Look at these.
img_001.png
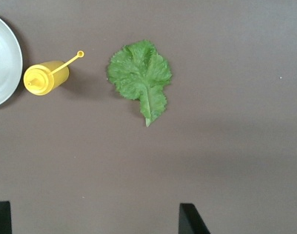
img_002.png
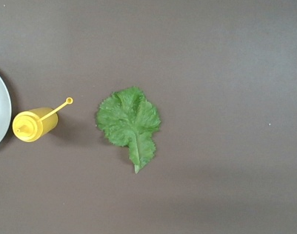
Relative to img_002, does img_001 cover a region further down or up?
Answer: down
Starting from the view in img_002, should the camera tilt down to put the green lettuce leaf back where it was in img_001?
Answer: yes
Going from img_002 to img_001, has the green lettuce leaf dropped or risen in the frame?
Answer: risen
